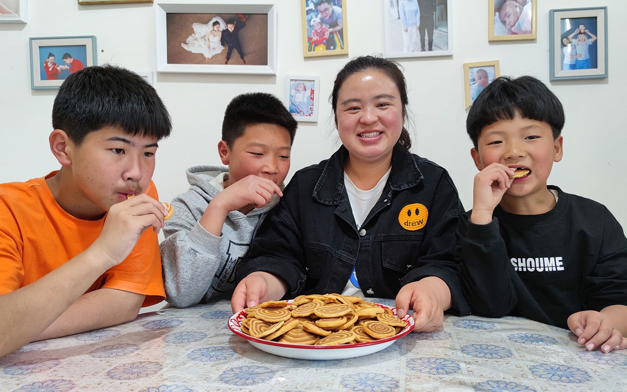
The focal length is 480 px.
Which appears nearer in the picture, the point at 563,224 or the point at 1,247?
the point at 1,247

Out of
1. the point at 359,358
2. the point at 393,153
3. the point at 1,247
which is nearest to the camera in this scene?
the point at 359,358

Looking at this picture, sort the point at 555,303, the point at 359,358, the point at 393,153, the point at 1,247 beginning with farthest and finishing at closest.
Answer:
1. the point at 393,153
2. the point at 555,303
3. the point at 1,247
4. the point at 359,358

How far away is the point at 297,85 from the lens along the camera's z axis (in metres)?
1.89

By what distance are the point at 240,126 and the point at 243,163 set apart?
13 cm

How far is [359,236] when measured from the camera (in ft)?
4.24

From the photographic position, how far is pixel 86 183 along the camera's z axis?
99 centimetres

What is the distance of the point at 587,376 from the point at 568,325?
0.77ft

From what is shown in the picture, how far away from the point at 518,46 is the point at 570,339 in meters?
1.25

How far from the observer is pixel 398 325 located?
82 cm

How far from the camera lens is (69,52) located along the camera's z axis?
1.98 m

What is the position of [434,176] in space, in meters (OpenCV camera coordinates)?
(0.34, -0.05, 1.33)

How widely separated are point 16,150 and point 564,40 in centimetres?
223

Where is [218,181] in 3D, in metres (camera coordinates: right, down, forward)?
(-0.31, -0.05, 1.54)

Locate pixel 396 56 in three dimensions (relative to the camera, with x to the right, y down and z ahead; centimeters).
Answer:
(32, -53, 183)

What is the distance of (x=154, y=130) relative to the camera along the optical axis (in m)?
1.06

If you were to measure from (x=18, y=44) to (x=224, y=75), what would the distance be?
0.89m

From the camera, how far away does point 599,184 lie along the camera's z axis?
179cm

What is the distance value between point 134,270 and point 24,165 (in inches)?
51.9

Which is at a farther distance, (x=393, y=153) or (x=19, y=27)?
(x=19, y=27)

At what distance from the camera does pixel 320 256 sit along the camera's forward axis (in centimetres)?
131

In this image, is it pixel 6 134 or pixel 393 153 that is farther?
pixel 6 134

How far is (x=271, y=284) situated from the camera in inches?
45.3
